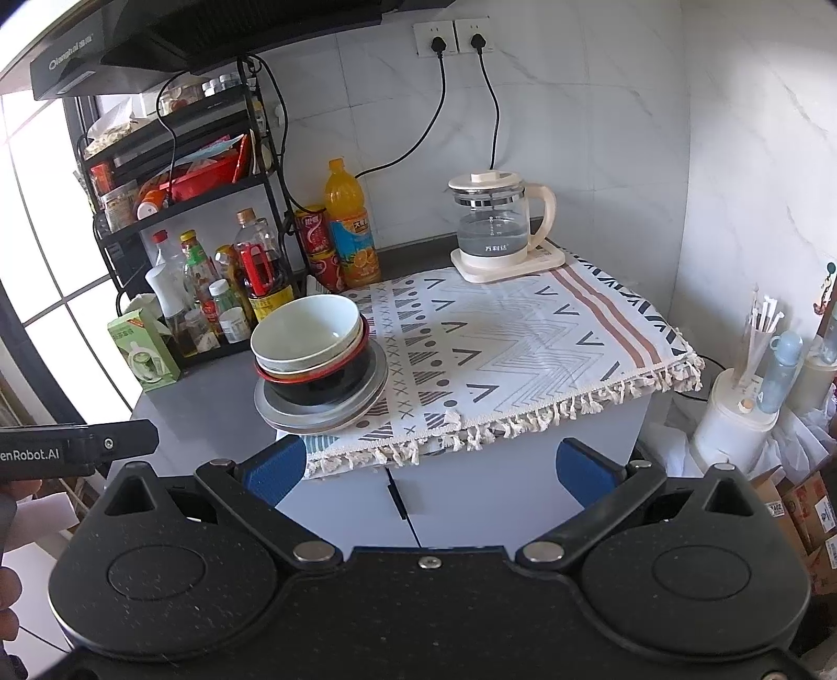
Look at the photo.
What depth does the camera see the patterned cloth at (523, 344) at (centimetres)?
61cm
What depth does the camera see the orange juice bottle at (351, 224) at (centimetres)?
76cm
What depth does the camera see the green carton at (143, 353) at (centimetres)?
62cm
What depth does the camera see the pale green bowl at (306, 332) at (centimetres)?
56cm
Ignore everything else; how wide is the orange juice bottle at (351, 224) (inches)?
3in
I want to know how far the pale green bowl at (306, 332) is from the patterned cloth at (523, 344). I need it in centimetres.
34cm
